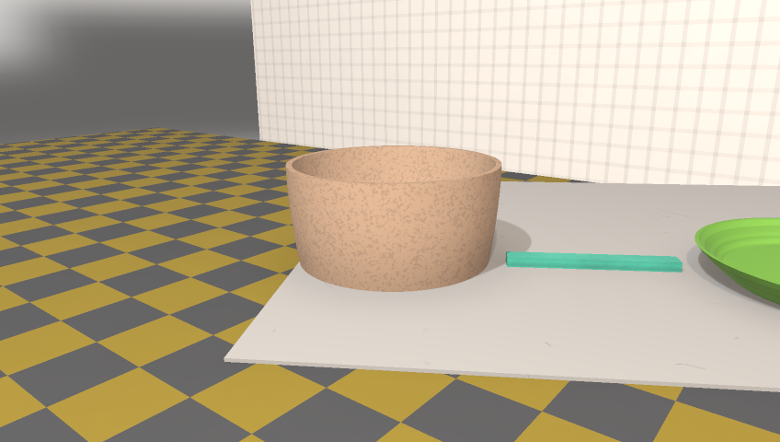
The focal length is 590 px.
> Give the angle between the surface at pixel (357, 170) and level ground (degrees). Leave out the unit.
87
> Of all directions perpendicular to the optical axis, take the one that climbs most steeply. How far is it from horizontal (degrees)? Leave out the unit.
74
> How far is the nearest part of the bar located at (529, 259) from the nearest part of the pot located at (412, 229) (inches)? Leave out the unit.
0.4
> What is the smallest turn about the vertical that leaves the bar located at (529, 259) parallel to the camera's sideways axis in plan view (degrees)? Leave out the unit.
6
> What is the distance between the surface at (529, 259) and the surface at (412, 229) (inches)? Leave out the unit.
3.6
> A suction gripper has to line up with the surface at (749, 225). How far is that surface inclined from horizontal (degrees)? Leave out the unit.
47
